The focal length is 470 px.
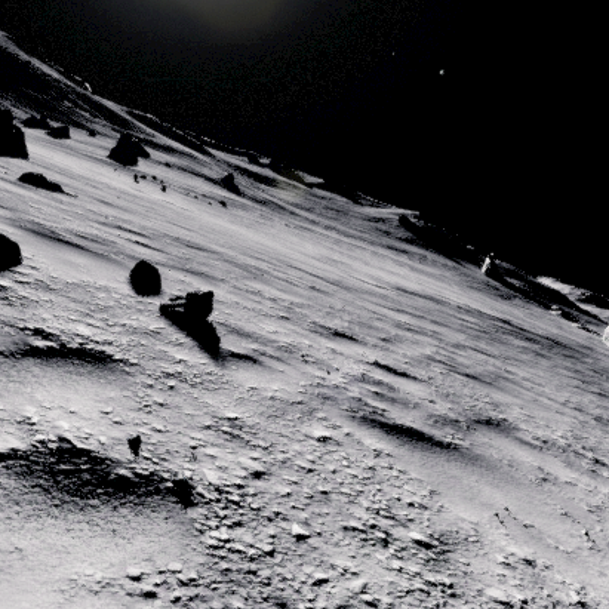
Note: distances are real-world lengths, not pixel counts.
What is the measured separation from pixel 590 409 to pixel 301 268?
24.6 feet

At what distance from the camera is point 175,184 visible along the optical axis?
1144 inches

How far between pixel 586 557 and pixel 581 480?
1707mm

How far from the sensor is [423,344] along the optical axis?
857 cm

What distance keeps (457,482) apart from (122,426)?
2029 millimetres

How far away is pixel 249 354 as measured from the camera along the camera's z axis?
385 centimetres

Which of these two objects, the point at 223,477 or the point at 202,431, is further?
the point at 202,431

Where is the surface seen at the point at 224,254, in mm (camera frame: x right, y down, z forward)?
(-1673, -1082, 9954)

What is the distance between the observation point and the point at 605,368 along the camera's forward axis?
805 inches

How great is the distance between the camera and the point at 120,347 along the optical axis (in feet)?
9.65

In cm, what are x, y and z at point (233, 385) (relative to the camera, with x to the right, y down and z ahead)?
(-45, 51, 306)

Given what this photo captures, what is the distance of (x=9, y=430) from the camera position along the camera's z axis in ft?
5.82

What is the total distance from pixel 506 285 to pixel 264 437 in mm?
76438

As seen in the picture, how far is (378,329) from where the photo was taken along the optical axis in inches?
322

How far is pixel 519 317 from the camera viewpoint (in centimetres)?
3080

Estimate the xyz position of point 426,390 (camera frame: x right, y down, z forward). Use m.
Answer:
(1.31, 0.91, 5.14)

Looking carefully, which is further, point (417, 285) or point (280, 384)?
point (417, 285)

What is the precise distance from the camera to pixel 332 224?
6720 centimetres

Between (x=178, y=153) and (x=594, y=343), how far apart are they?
160ft

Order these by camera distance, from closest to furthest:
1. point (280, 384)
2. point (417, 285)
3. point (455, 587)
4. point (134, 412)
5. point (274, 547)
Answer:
point (274, 547) < point (455, 587) < point (134, 412) < point (280, 384) < point (417, 285)

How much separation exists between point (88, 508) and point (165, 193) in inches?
842

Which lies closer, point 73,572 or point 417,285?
point 73,572

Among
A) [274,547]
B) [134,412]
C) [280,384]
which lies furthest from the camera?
[280,384]
